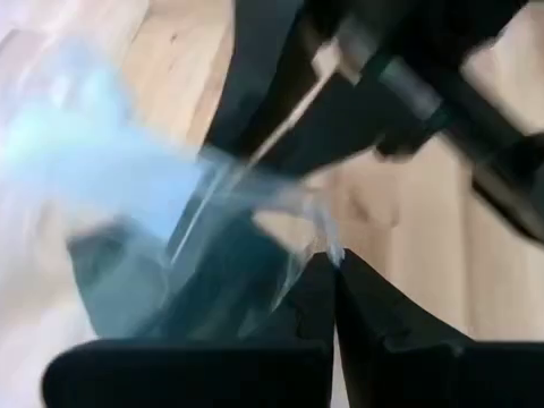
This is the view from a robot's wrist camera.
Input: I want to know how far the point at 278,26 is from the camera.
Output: 10.9 cm.
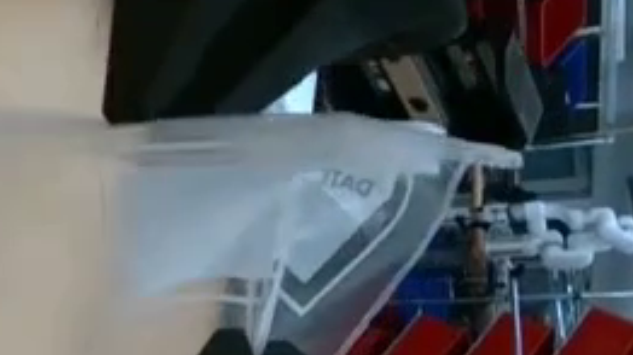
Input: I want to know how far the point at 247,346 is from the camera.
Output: 10.0 cm.
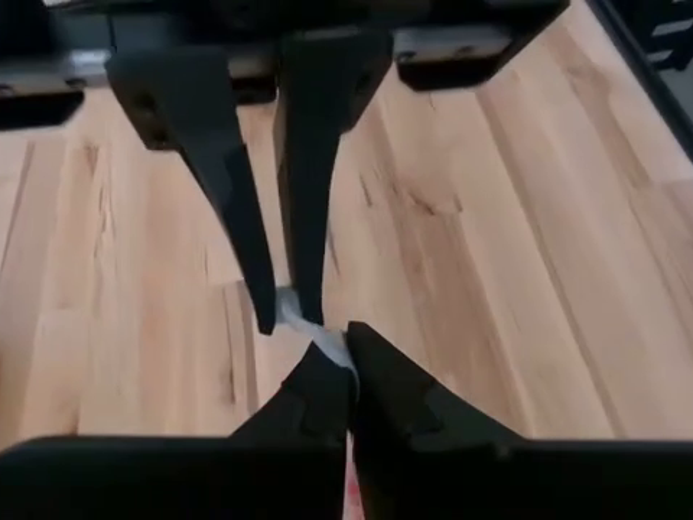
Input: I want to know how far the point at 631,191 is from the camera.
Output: 39.9 cm.
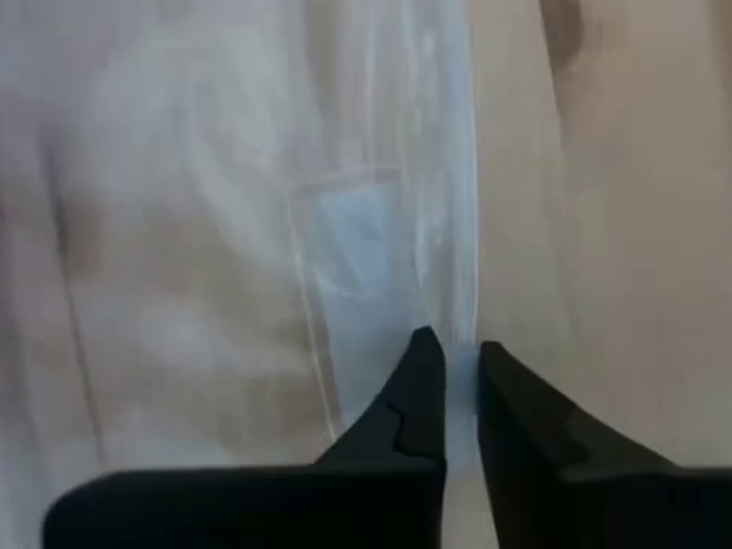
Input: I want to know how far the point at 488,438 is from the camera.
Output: 8.2 cm.
